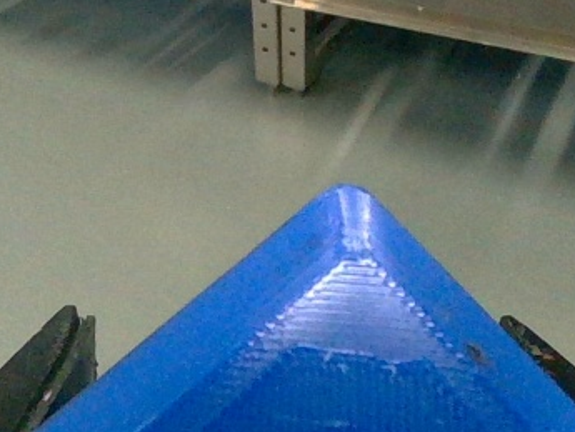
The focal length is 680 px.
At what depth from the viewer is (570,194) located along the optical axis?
111.8 cm

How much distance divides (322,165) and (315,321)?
1.135 metres

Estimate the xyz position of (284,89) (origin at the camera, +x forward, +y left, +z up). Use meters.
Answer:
(1.390, 0.010, 0.265)

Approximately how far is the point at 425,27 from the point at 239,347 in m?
0.942

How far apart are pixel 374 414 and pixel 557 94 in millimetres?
1397

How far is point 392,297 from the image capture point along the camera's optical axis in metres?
0.069

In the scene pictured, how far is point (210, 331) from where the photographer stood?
68 millimetres

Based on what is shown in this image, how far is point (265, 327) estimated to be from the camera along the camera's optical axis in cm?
6.6

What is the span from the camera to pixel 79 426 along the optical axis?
0.064m

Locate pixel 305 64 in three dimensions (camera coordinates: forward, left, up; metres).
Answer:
(1.285, -0.033, 0.294)

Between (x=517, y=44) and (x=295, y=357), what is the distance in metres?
0.910

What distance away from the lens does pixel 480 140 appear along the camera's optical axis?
1229mm

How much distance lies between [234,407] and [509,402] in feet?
0.084

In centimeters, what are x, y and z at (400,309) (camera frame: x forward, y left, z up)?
(6.9, -1.1, -0.9)

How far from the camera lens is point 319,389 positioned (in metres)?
0.065

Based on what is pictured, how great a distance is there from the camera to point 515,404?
0.066m

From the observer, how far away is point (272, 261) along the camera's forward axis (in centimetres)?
7.3
